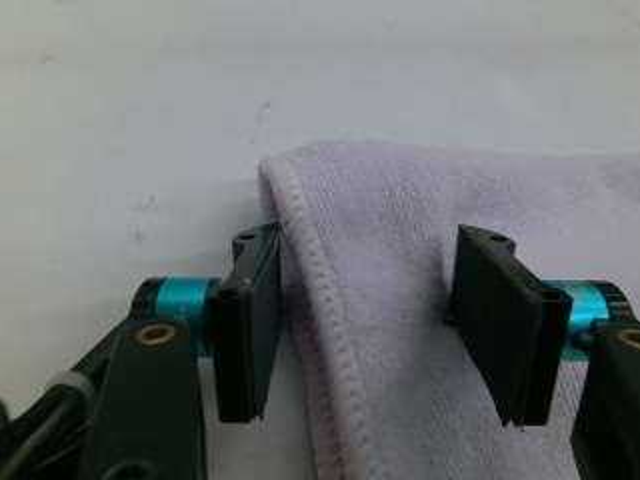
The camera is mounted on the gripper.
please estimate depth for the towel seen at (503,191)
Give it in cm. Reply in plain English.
The distance between the lens and the towel seen at (503,191) is 13.5 centimetres.
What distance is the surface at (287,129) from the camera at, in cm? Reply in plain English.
From the lens, the surface at (287,129) is about 14.2 centimetres away.
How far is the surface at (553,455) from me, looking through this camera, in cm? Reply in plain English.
The estimated depth of the surface at (553,455) from the camera is 8.7 centimetres.
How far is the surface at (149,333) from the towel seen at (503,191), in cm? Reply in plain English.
Measured point to point, the surface at (149,333) and the towel seen at (503,191) are 11.1 centimetres apart.
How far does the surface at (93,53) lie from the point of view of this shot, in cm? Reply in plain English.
The camera sees the surface at (93,53) at a depth of 14.3 centimetres.
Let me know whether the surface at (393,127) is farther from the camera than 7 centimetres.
yes
